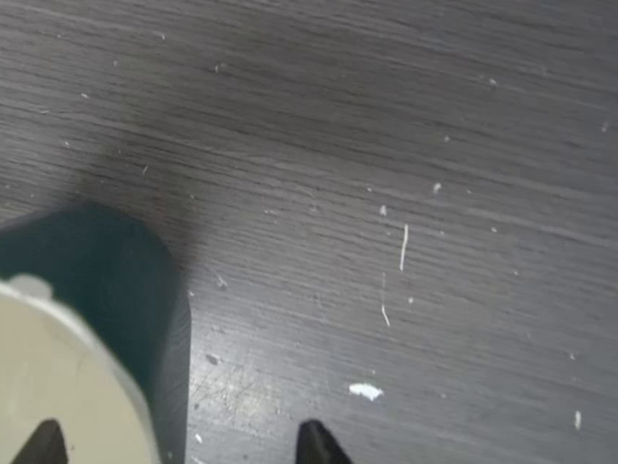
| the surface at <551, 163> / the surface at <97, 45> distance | 176 millimetres |
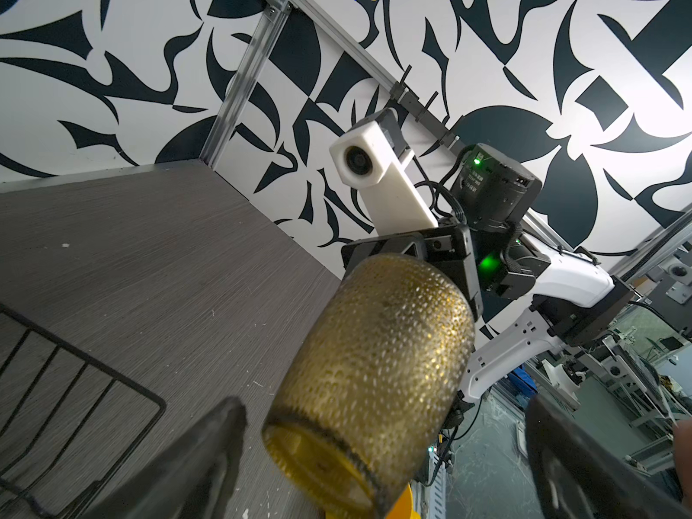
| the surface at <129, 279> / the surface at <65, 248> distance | 85 millimetres |
